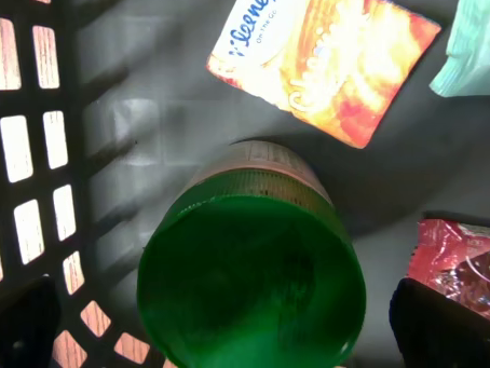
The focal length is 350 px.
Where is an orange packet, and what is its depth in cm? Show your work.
Position in the image: (321, 48)
Opposite edges: (236, 4), (399, 87)
Span in the image = sqrt((399 - 236)**2 + (87 - 4)**2) = 183 px
Actual span ~ 6.7 cm
Distance from the camera = focal length * actual span / span in the image = 350 * 6.7 / 183 = 12.8 cm
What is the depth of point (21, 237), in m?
0.14
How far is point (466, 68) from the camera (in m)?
0.13
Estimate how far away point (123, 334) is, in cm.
18.5
